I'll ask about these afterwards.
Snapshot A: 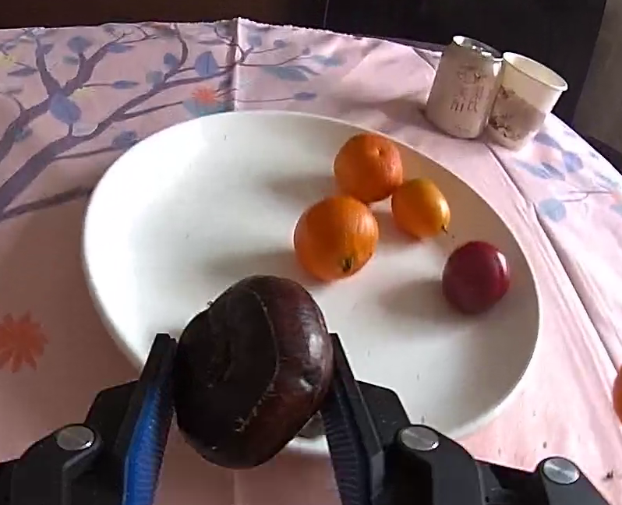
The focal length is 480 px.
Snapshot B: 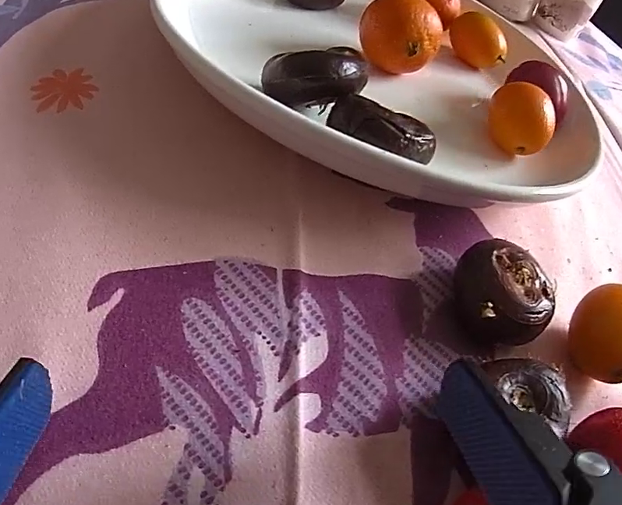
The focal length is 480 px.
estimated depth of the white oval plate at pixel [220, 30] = 228 millimetres
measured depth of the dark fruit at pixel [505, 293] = 152 millimetres
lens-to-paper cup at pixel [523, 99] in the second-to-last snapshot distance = 420 millimetres
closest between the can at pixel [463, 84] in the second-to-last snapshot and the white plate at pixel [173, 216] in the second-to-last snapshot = The white plate
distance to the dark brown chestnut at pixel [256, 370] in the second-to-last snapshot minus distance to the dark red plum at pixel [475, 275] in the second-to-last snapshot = -158 millimetres
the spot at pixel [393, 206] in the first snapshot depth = 307 millimetres
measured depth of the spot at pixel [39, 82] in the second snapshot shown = 185 millimetres
